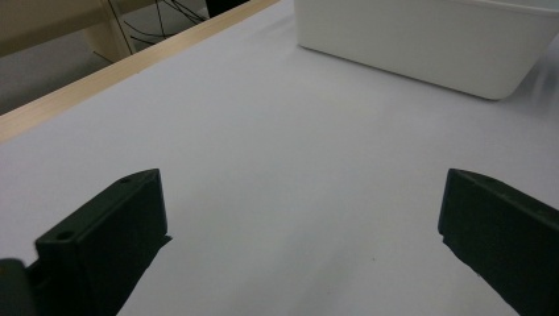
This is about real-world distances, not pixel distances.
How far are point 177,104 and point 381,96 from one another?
23.3cm

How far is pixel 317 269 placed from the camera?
0.636 feet

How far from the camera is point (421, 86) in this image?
337mm

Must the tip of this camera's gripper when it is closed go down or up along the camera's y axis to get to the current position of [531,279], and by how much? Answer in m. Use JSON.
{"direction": "down", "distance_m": 0.021}

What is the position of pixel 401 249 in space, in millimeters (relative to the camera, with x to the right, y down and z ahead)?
(86, 65, 202)

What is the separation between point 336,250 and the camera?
0.203 m

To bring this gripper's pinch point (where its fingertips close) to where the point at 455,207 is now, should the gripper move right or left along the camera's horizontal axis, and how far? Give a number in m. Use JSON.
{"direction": "right", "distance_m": 0.044}

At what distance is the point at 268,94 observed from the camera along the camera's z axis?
0.335 metres

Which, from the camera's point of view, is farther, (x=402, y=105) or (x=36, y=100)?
(x=36, y=100)

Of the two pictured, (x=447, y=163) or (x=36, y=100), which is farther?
(x=36, y=100)

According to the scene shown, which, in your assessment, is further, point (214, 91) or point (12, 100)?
point (12, 100)

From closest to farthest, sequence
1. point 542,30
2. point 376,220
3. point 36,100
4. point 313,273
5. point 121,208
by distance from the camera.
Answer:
point 121,208, point 313,273, point 376,220, point 542,30, point 36,100

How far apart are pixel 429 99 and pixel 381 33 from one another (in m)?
0.092

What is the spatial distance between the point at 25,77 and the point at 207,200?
6.957 feet

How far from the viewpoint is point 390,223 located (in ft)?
0.709

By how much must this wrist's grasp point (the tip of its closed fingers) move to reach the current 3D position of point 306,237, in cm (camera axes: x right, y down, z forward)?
(1.0, 5.1, 9.7)

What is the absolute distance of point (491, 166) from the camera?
0.821 ft

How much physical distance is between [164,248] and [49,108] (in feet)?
0.931

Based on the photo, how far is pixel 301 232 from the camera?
0.700 ft

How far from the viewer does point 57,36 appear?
131.5cm

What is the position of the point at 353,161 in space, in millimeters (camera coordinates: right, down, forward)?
(67, 3, 260)

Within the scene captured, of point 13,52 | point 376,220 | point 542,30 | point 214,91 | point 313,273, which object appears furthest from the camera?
point 13,52

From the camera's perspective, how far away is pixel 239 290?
0.610 feet

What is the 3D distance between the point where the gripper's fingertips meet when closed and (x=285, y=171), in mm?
140

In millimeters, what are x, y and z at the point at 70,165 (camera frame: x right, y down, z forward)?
(-195, 7, 265)

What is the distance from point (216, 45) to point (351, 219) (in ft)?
1.098

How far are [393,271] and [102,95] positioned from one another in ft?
1.190
